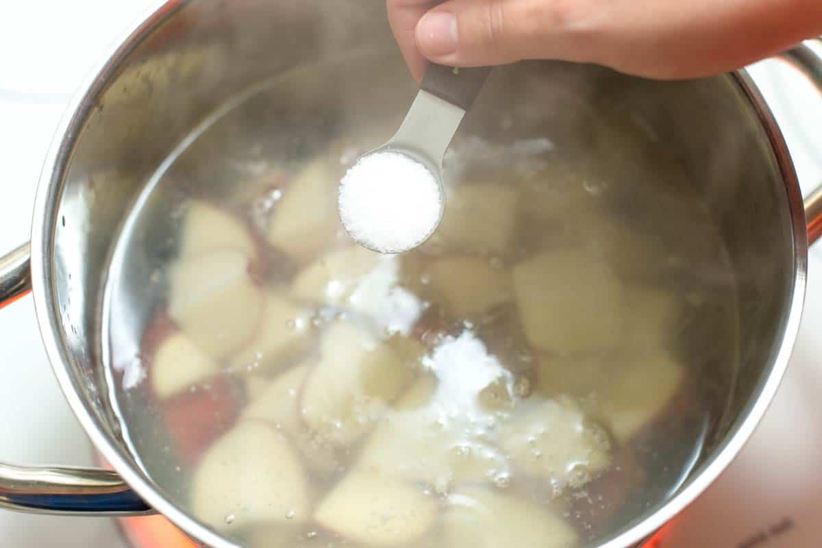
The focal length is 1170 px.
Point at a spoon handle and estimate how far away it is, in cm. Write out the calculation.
Location: (455, 83)
Opposite edges: (422, 81), (481, 85)
Apparent size = sqrt((481 - 422)^2 + (85 - 81)^2) = 59 px
True size: about 1.7 cm
Depth = focal length * true size / apparent size = 1170 * 1.7 / 59 = 33.7 cm
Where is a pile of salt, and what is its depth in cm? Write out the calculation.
Location: (390, 202)
Opposite edges: (342, 179), (436, 225)
Apparent size = sqrt((436 - 342)^2 + (225 - 179)^2) = 105 px
True size: about 2.9 cm
Depth = focal length * true size / apparent size = 1170 * 2.9 / 105 = 32.3 cm
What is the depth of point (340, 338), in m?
0.350
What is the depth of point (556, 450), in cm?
33.2
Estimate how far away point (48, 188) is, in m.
0.306
